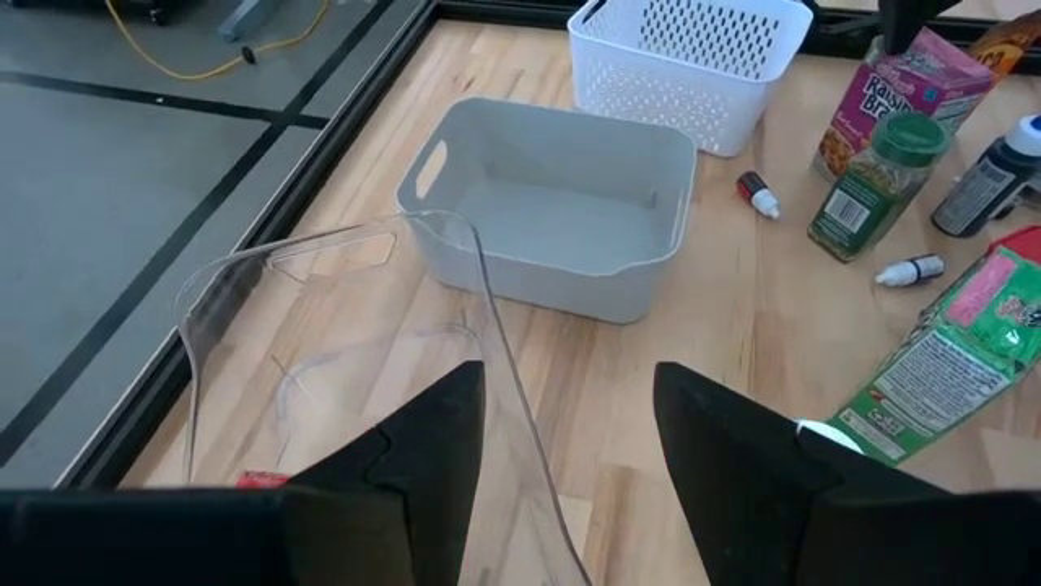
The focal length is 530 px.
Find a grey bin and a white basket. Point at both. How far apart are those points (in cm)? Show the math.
Grey bin: at (570, 181), depth ≈ 45.9 cm
White basket: at (680, 75), depth ≈ 44.8 cm
Gap in the image plane ≈ 12.9 cm
Depth gap = 45.9 − 44.8 = 1.1 cm
Straight-line distance = √(gap in the image plane² + depth gap²) = √(12.9² + 1.1²) = 12.9 cm
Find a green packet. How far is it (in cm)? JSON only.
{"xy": [966, 355], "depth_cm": 23.6}
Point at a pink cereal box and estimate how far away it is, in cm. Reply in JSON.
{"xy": [931, 80], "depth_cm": 35.1}
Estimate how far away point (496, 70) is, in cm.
59.3
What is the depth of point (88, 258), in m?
1.608
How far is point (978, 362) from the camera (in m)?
0.234
